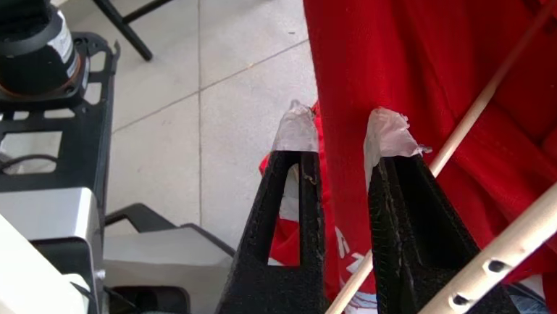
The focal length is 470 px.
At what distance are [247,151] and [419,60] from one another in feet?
2.793

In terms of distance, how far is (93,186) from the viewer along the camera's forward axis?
47.6 centimetres

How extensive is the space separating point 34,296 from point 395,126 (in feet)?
0.997

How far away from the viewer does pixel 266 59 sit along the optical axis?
3.564 feet

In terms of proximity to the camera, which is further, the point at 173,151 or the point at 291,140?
the point at 173,151

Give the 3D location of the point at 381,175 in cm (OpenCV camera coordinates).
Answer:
(2.1, 0.4, 9.5)

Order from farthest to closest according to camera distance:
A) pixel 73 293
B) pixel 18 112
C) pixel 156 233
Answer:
pixel 156 233 → pixel 18 112 → pixel 73 293

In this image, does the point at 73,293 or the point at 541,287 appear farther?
the point at 73,293

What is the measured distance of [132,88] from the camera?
133.2 centimetres

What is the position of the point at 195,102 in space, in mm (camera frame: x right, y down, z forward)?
(-198, -133, 1148)

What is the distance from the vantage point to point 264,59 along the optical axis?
42.78 inches

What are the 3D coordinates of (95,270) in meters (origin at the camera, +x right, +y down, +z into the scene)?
(-0.171, 0.106, 0.457)

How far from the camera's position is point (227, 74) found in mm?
1136

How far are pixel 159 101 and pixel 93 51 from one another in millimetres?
670

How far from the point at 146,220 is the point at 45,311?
0.360 m

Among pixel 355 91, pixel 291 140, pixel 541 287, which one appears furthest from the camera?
pixel 541 287

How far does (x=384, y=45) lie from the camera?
0.436 feet

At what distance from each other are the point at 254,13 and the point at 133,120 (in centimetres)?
42.1

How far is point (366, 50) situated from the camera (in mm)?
128

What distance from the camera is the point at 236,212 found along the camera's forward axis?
0.929 meters

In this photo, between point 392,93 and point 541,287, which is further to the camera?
point 541,287

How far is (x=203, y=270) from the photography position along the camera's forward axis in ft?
1.883

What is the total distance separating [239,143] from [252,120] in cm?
5.9
